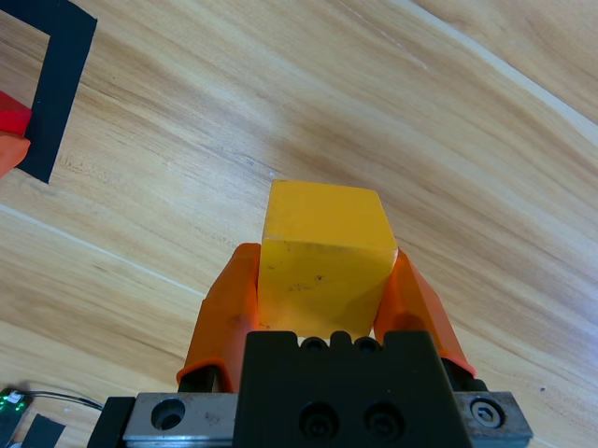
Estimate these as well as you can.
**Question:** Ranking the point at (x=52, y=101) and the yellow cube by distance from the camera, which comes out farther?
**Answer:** The point at (x=52, y=101) sits farther back.

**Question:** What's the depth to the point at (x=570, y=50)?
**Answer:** About 7.9 inches.

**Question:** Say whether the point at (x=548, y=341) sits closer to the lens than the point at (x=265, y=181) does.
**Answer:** Nope.

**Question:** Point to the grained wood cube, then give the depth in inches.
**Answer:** I can't see the grained wood cube here.

